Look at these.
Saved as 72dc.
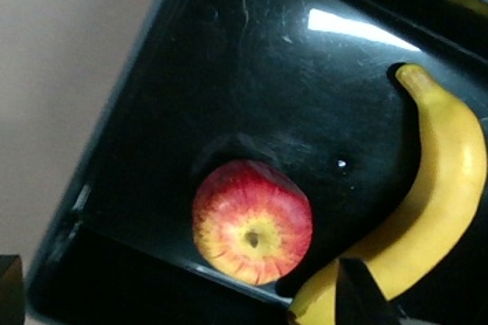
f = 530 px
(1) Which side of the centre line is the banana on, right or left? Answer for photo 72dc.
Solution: right
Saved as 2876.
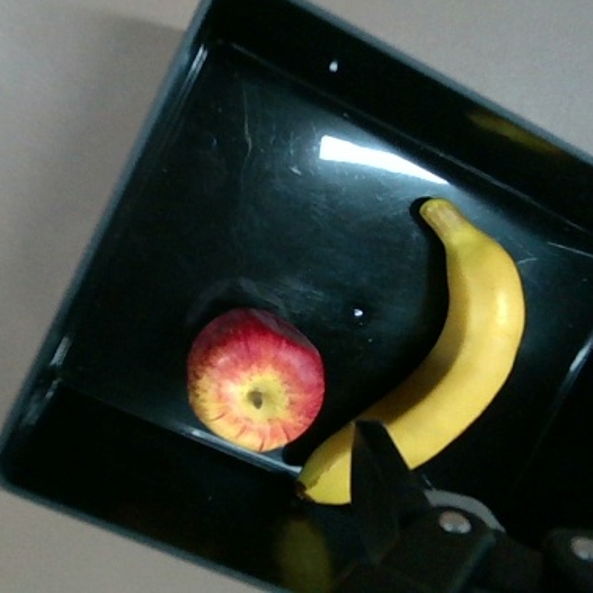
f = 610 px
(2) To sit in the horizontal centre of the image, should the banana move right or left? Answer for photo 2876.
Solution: left
